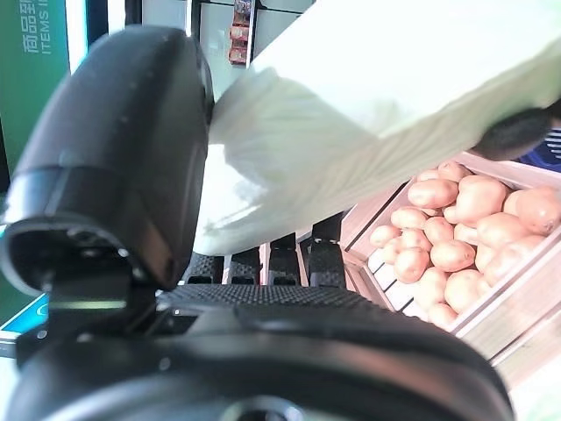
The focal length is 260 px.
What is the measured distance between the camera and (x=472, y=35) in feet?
0.218

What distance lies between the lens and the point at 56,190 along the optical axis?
0.048 m

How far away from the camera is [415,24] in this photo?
71mm

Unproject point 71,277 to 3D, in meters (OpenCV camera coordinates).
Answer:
(-0.039, 0.014, 0.056)

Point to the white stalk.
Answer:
(395, 89)

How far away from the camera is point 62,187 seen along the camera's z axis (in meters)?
0.048

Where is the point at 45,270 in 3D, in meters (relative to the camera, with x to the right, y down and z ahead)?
(-0.045, 0.013, 0.056)

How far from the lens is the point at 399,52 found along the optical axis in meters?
0.074

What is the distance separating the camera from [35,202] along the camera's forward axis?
47 mm

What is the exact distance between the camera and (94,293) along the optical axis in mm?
55

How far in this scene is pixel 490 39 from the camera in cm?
6.5
